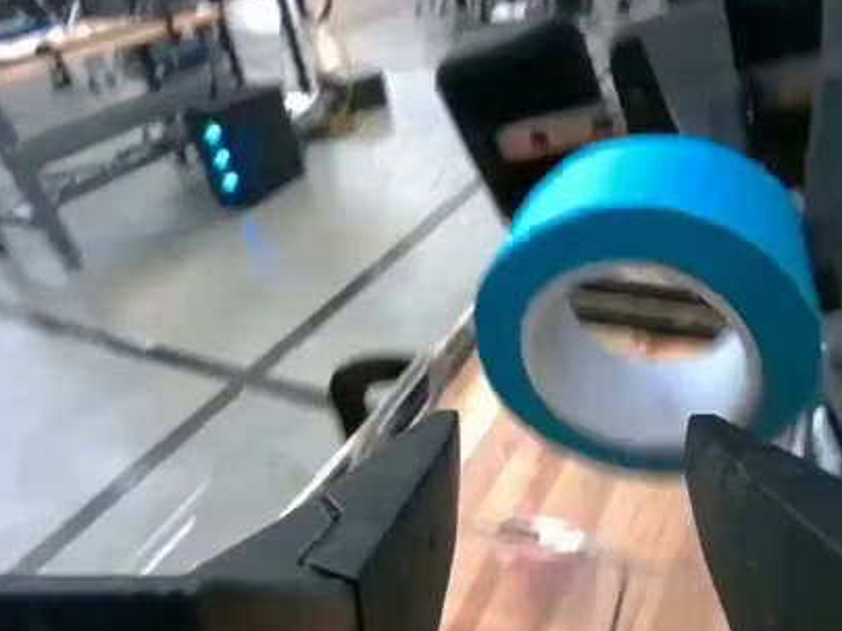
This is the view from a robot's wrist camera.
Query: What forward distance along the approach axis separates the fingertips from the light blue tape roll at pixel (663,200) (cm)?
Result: Around 0.6 cm to go.
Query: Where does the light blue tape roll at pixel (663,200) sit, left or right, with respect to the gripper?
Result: Right for the light blue tape roll at pixel (663,200).
